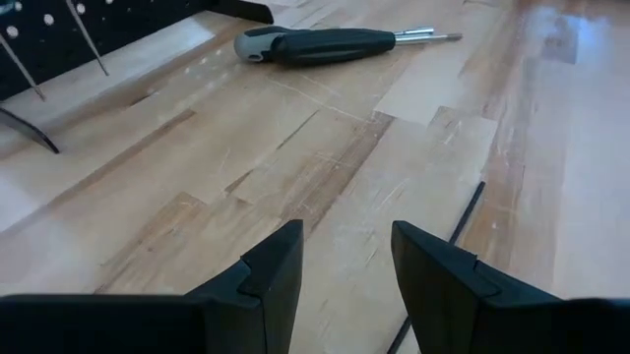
[request] In a camera coordinate system whose z axis points into the scene, would the thin silver shaft at x=96, y=54 sit at a higher z than the thin black shaft at x=404, y=330?
a. no b. yes
[reply] b
[request] After exchanging the positions of the thin black shaft at x=404, y=330 and the thin silver shaft at x=96, y=54, would the camera see the thin silver shaft at x=96, y=54 as the nearer of the two?
a. no b. yes
[reply] b
[request] Which way does the thin silver shaft at x=96, y=54 travel if it's shoved outward, away from the photo's middle, left or right?
a. right b. left
[reply] b
[request] If sunlight bounced off a mirror at the thin black shaft at x=404, y=330 and landed on the thin silver shaft at x=96, y=54, which way in the frame would the reflected light travel, left or right?
a. left b. right
[reply] a
[request] If the screen darkens row by row starting at the top, which of the thin black shaft at x=404, y=330 or the thin silver shaft at x=96, y=54 goes dark first?
a. the thin silver shaft b. the thin black shaft
[reply] a
